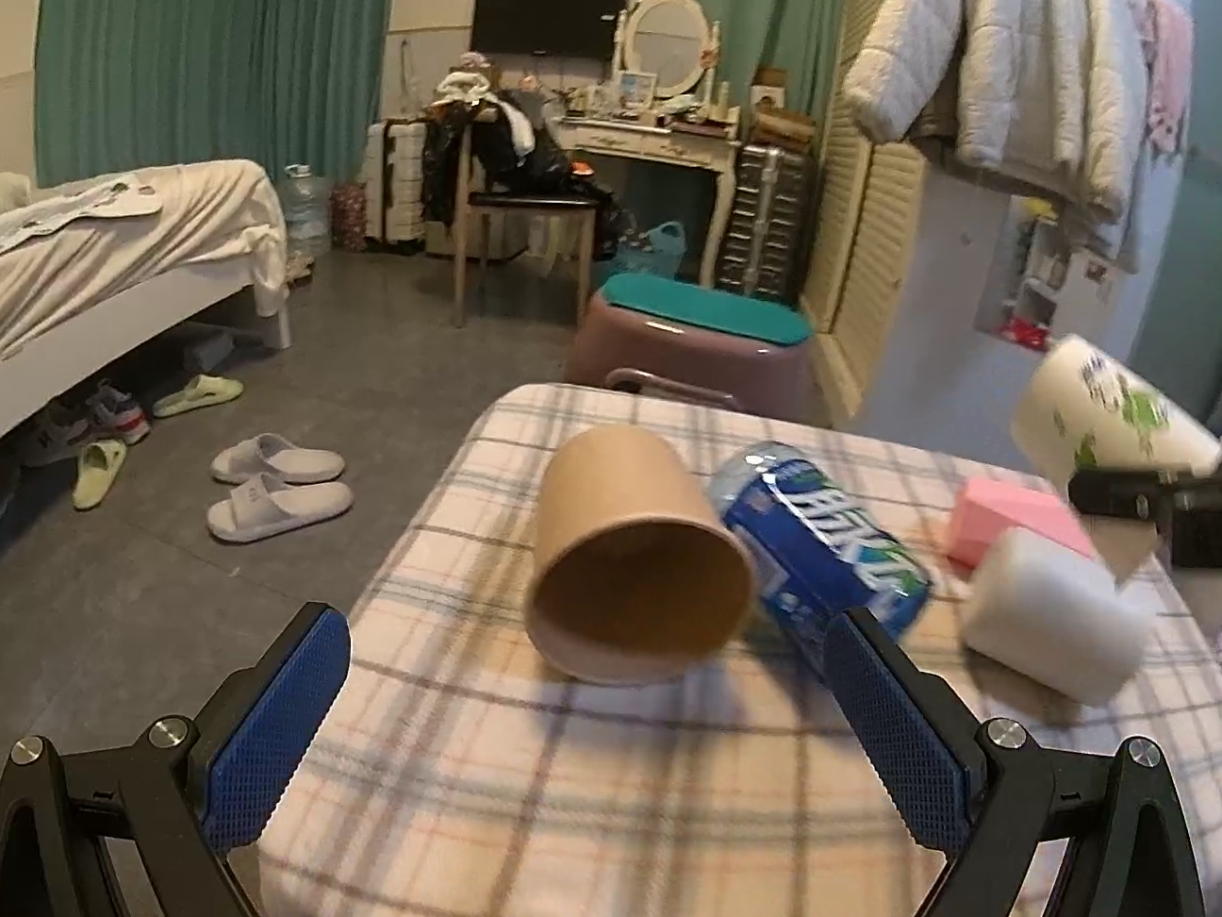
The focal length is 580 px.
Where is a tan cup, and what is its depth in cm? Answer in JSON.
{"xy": [640, 589], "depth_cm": 26.5}
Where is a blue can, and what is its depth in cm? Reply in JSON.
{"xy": [823, 558], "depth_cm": 22.0}
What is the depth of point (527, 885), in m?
0.150
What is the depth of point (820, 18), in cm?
191.4
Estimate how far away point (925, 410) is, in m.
1.201
